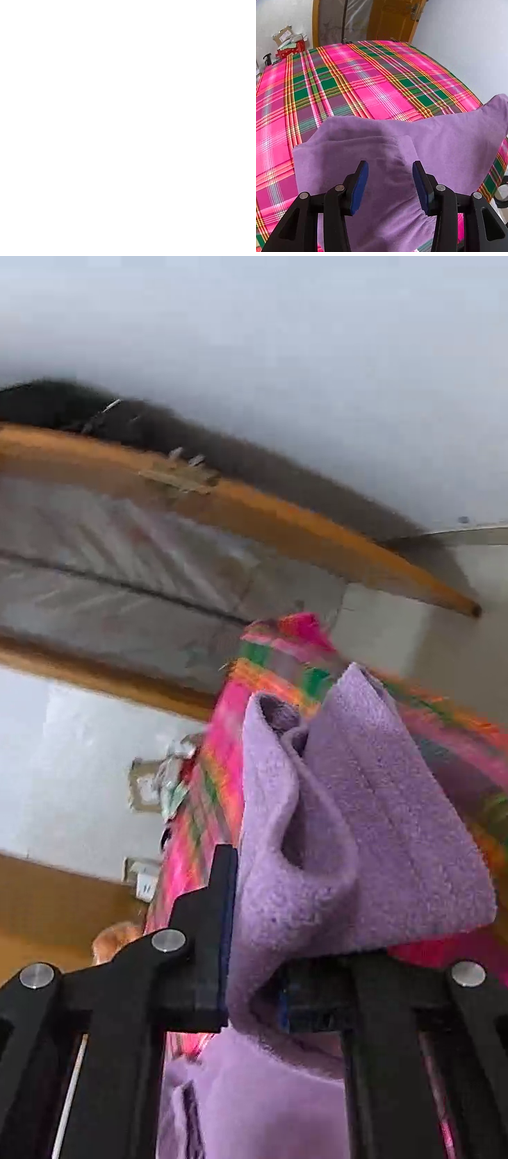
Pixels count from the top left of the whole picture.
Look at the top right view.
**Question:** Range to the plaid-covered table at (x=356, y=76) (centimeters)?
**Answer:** 31.5 cm

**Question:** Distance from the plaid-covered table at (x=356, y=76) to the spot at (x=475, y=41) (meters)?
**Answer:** 0.998 m

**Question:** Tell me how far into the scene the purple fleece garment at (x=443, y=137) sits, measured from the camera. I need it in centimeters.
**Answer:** 23.0 cm

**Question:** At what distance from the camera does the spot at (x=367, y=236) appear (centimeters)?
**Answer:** 11.1 cm

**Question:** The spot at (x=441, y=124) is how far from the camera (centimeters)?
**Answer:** 24.6 cm

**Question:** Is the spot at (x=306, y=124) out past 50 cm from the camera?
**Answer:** No

